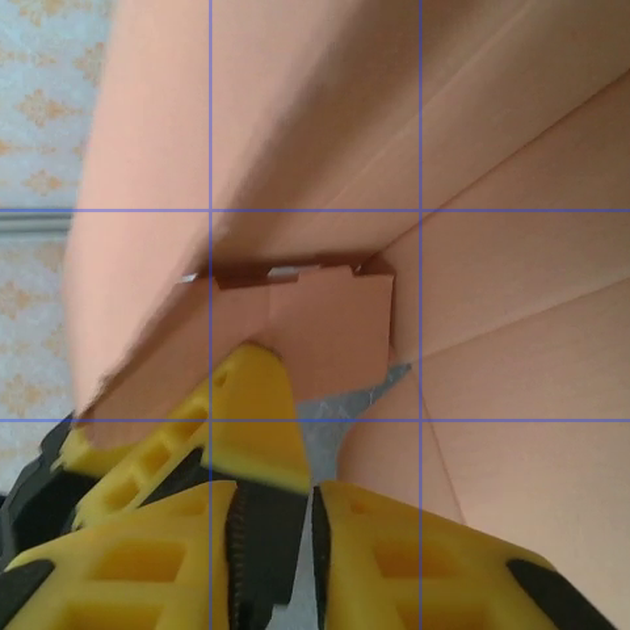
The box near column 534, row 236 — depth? Roughly 14.1 centimeters
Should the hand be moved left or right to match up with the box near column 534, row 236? Right
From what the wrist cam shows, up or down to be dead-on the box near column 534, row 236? Up
